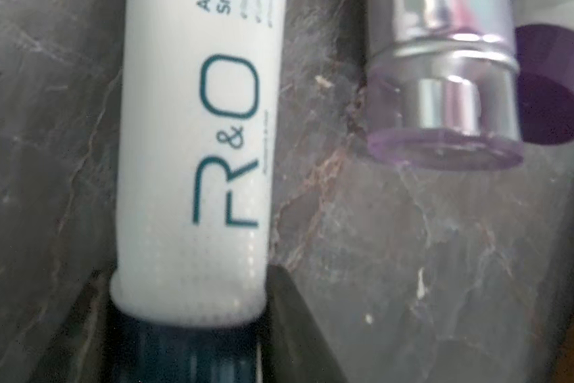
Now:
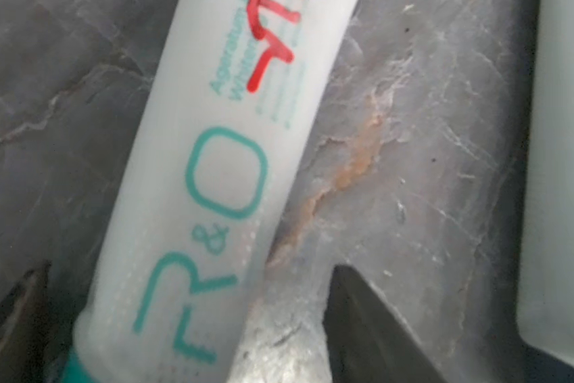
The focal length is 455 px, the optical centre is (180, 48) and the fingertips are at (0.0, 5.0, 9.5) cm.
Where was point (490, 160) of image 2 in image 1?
[90, 65]
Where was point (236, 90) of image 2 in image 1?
out of view
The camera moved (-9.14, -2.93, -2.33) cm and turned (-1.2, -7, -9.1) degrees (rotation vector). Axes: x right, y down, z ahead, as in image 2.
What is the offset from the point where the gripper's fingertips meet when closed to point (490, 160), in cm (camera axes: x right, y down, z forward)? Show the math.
Same point in image 1: (90, 65)
Lens distortion: small
Without the rotation = (90, 65) rotated by (1.2, 7, 9.1) degrees = (146, 45)
Parallax in x = 146 - 490 = -344 px
Pixels from centre = 146 - 180 = -34 px
Depth = (focal length * move right - pixels from centre * move ahead) / parallax = (455 * (-9.14) - (-34) * (-2.33)) / (-344) = (-4158.7 - 79.22) / (-344) = -4237.92 / (-344) = 12.3 cm
Right of the camera ~ 8.4 cm
Down from the camera ~ 2.8 cm
From the fingertips = (right, down, depth) - fingertips = (8.4, 2.8, 12.3) - (0.0, 5.0, 9.5) = (8.4, -2.2, 2.8) cm
If I closed now, would that point be between the fingertips? no
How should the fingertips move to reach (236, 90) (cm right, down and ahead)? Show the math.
Same point in image 1: out of view, so can't triangulate
Depth by eye ~ 8.7 cm
Right of the camera = (x - centre x) * depth / focal length = (236 - 180) * 8.7 / 455 = 1.1 cm
Down from the camera = (y - centre y) * depth / focal length = (90 - 48) * 8.7 / 455 = 0.8 cm
From the fingertips = (right, down, depth) - fingertips = (1.1, 0.8, 8.7) - (0.0, 5.0, 9.5) = (1.1, -4.2, -0.8) cm
If I closed now, would that point be between the fingertips? no
